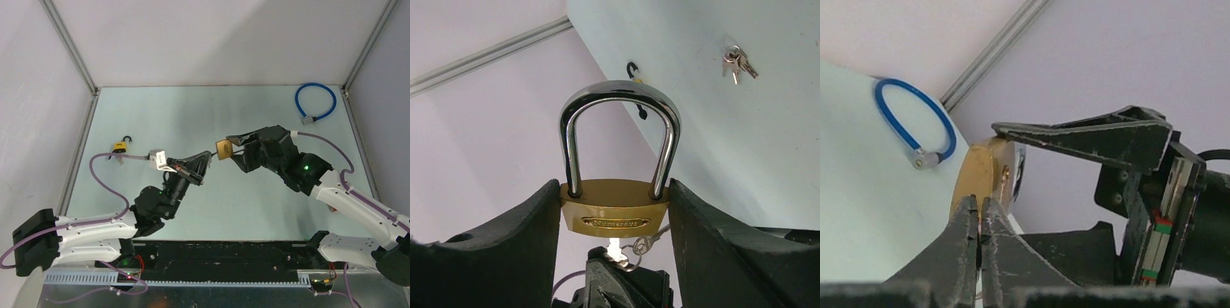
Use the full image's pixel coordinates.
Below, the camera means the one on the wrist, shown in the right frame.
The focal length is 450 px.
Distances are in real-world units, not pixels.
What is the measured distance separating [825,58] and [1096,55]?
1.579 ft

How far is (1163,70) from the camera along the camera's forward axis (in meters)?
0.776

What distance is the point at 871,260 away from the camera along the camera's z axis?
1.592ft

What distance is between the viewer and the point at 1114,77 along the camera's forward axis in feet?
2.686

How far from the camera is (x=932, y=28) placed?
2.650ft

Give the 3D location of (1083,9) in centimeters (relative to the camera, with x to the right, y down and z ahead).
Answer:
(10.9, -27.7, 86.6)

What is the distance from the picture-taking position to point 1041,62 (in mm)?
898

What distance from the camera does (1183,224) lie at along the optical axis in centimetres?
20.4

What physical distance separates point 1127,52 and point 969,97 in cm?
35.2

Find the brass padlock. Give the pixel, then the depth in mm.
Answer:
(986,176), 186 mm

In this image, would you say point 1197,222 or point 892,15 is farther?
point 892,15

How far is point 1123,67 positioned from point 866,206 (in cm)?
51.2

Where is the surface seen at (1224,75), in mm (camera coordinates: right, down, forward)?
(312, -123, 728)

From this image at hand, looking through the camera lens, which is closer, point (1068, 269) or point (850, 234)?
point (1068, 269)

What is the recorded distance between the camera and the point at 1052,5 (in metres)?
0.902

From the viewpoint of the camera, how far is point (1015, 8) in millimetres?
900

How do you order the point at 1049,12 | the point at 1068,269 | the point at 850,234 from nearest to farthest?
the point at 1068,269
the point at 850,234
the point at 1049,12

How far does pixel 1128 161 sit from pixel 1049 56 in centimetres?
71.7
